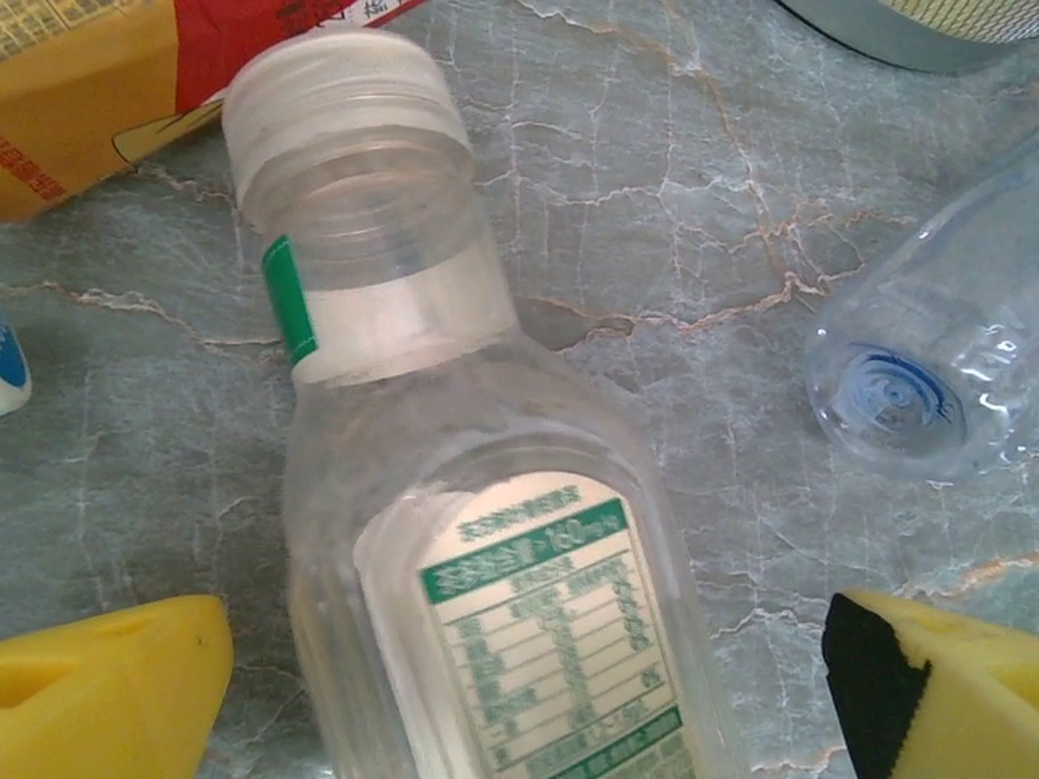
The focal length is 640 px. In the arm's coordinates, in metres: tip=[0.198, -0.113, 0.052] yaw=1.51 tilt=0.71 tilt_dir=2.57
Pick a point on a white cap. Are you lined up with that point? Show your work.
White cap: pixel (330, 81)
Going straight down, the gripper lands at: (440, 587)
Error right in the picture ≈ -0.029 m
Error up in the picture ≈ 0.080 m
Picture right, in the arm's axes = (cos(yaw), sin(yaw)) = (cos(1.51), sin(1.51)) = (0.061, 0.998)
Picture up, in the arm's axes = (-sin(yaw), cos(yaw)) = (-0.998, 0.061)
Move = error right × picture right + error up × picture up = -0.029 × (0.061, 0.998) + 0.080 × (-0.998, 0.061) = (-0.082, -0.024) m
Target = tip + move = (0.198, -0.113) + (-0.082, -0.024) = (0.116, -0.137) m
Distance to move = √((-0.082)² + (-0.024)²) = 0.085 m
Lined up (within 0.02 m)? 0.085 ≥ 0.02, so no
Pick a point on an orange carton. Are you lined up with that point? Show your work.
Orange carton: pixel (106, 80)
Going straight down, the gripper lands at: (440, 587)
Error right in the picture ≈ -0.059 m
Error up in the picture ≈ 0.078 m
Picture right, in the arm's axes = (cos(yaw), sin(yaw)) = (cos(1.51), sin(1.51)) = (0.061, 0.998)
Picture up, in the arm's axes = (-sin(yaw), cos(yaw)) = (-0.998, 0.061)
Move = error right × picture right + error up × picture up = -0.059 × (0.061, 0.998) + 0.078 × (-0.998, 0.061) = (-0.081, -0.054) m
Target = tip + move = (0.198, -0.113) + (-0.081, -0.054) = (0.117, -0.167) m
Distance to move = √((-0.081)² + (-0.054)²) = 0.097 m
Lined up (within 0.02 m)? 0.097 ≥ 0.02, so no
